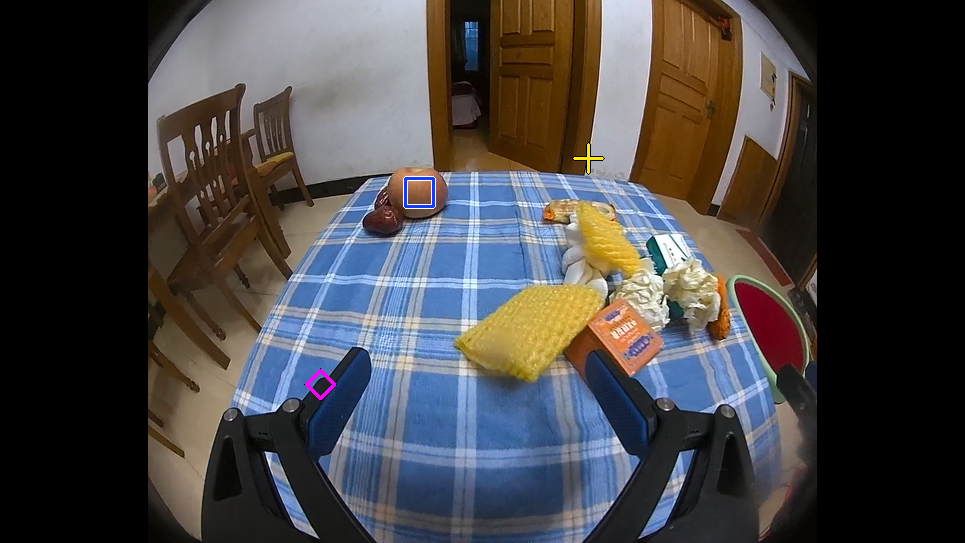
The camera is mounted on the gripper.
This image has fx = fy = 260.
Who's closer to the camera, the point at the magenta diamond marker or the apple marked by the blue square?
The point at the magenta diamond marker
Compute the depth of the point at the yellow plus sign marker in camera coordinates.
Approx. 142.5 cm
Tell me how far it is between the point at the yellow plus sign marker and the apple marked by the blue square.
Approx. 152.6 cm
